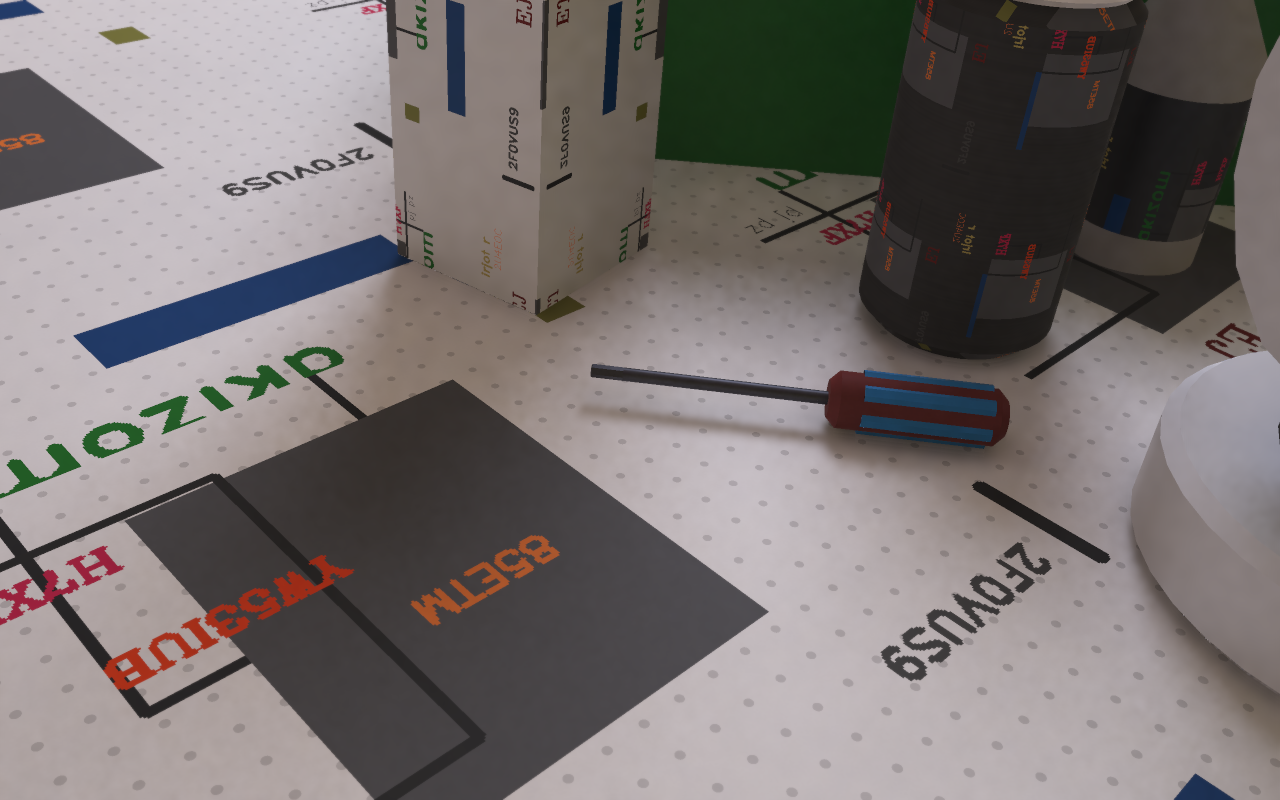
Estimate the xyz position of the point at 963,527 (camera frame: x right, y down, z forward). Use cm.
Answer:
(9.1, 3.6, 34.6)

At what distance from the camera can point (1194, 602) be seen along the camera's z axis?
0.313 meters

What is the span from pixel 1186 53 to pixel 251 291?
13.32 inches

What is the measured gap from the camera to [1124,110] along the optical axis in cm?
45.4

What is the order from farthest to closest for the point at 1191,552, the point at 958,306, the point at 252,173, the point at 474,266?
the point at 252,173 → the point at 474,266 → the point at 958,306 → the point at 1191,552

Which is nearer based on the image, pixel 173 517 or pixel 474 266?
pixel 173 517

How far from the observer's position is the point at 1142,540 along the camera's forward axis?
1.102 ft

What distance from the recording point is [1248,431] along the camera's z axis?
0.333 meters

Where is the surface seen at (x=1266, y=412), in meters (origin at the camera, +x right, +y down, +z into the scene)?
(0.175, 0.003, 0.341)

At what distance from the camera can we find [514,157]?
39.4 centimetres

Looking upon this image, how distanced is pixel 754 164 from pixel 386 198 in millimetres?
160

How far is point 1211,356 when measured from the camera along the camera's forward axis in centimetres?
43.2

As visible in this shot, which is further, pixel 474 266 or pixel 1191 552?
pixel 474 266

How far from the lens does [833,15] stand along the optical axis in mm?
497

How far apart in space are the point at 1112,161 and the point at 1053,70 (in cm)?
12.5

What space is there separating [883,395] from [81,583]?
0.740 feet

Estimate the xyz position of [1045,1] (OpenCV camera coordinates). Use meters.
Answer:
(0.115, -0.113, 0.346)

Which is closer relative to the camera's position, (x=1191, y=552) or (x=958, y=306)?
(x=1191, y=552)

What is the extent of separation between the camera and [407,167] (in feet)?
1.395

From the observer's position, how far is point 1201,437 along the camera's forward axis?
329 millimetres

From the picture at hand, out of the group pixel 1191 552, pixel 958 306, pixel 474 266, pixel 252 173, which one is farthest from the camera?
pixel 252 173

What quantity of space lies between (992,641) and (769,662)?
59mm

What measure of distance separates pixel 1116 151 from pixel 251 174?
1.110 ft
